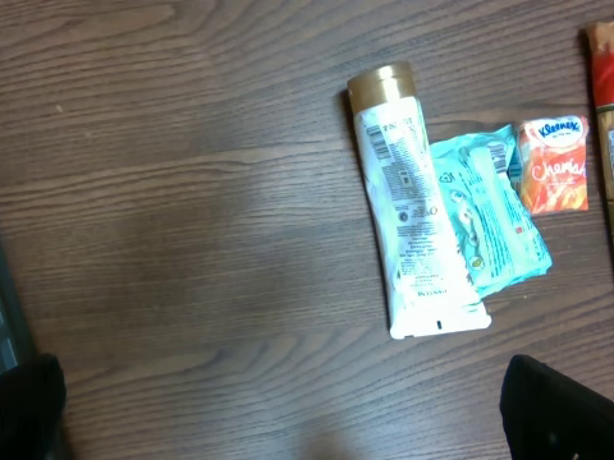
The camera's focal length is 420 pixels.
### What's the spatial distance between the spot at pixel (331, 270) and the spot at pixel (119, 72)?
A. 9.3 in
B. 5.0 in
A

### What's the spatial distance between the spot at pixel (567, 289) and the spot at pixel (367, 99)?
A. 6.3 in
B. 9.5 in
B

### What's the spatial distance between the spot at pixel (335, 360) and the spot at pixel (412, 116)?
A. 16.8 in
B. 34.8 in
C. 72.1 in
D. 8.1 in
D

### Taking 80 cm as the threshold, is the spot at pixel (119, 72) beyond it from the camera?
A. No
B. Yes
A

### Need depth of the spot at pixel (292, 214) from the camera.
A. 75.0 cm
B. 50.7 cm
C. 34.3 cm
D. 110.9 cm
C

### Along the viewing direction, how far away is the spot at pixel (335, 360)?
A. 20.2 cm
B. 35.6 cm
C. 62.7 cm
B

